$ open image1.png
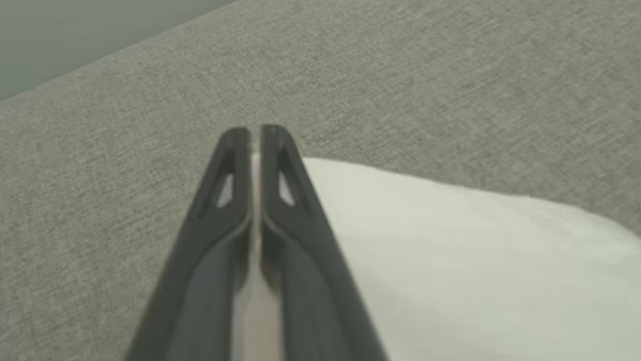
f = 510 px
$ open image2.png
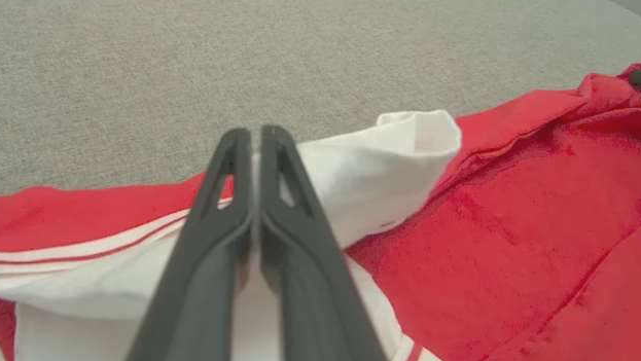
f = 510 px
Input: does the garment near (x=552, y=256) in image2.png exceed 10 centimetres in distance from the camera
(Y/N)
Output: Y
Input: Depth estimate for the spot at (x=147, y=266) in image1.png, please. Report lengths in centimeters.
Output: Roughly 15.4 centimetres.
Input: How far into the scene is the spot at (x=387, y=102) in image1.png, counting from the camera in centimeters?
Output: 19.5 centimetres from the camera.
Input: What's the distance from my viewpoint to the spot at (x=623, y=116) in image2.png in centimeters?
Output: Looks like 35.1 centimetres.
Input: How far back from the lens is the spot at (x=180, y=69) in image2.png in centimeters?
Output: 28.7 centimetres, roughly.
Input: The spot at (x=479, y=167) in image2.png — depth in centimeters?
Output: It's roughly 29.1 centimetres from the lens.
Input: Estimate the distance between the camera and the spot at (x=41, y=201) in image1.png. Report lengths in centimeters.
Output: It's roughly 16.9 centimetres from the lens.
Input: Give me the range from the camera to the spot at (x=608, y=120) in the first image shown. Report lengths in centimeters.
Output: The spot at (x=608, y=120) in the first image shown sits about 18.7 centimetres away.
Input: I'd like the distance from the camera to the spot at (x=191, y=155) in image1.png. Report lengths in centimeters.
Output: Close to 18.0 centimetres.
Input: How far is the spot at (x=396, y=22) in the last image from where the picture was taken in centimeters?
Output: Close to 41.0 centimetres.
